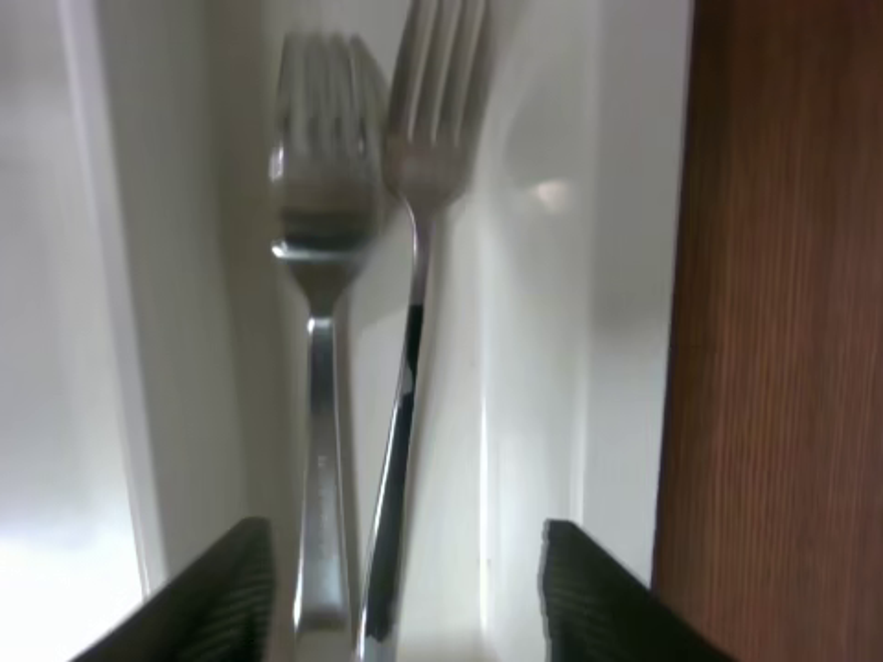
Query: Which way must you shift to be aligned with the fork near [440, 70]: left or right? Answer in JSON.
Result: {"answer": "right"}
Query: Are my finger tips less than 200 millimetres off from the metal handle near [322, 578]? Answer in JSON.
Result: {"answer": true}
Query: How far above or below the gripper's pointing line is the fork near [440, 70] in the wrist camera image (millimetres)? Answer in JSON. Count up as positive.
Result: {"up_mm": 68}
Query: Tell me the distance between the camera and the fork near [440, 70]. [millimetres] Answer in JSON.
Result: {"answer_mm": 165}
